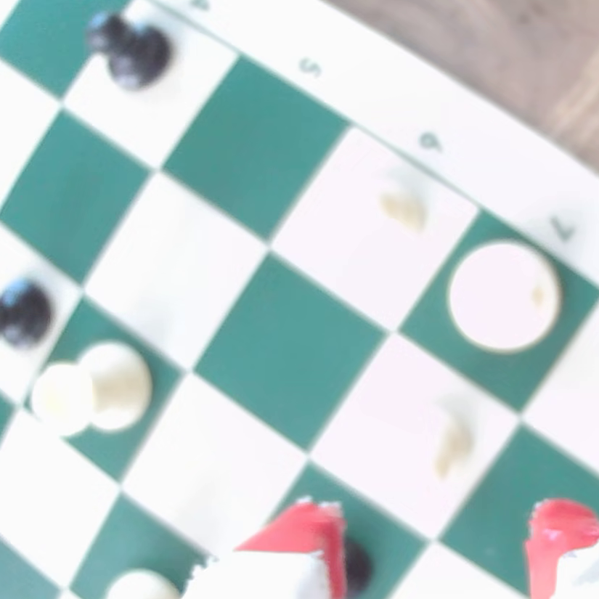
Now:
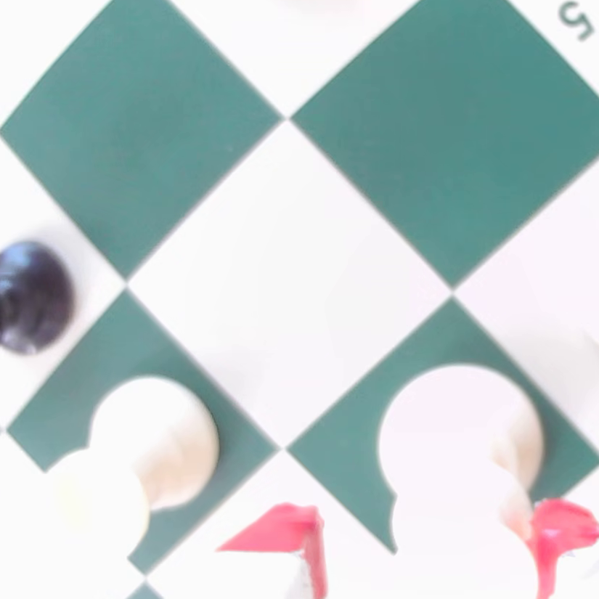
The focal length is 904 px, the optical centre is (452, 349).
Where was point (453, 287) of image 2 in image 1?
[268, 243]
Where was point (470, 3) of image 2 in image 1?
[248, 76]
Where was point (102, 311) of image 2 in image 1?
[71, 312]
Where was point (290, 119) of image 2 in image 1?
[159, 170]
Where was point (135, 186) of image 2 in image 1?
[80, 231]
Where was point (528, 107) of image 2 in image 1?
[291, 126]
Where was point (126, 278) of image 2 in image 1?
[82, 287]
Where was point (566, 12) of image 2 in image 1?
[304, 65]
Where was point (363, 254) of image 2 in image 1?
[214, 238]
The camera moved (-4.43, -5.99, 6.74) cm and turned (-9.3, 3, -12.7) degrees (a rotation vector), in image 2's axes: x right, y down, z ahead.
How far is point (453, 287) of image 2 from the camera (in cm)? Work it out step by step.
Match in image 1: (268, 243)
Lens distortion: small
Corrected for the turn = (268, 243) rotated by (9.3, -3, 12.7) degrees = (257, 43)
Shift in y = 43 - 287 = -244 px
Pixels from centre = 43 - 349 = -306 px
Depth = (focal length * move down - pixels from centre * move ahead) / shift = (904 * (-5.99) - (-306) * 6.74) / (-244) = (-5414.96 - (-2062.44)) / (-244) = -3352.52 / (-244) = 13.7 cm
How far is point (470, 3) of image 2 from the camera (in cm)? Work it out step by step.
Match in image 1: (248, 76)
Lens distortion: too large to triangulate
Depth by eye ≈ 12.7 cm
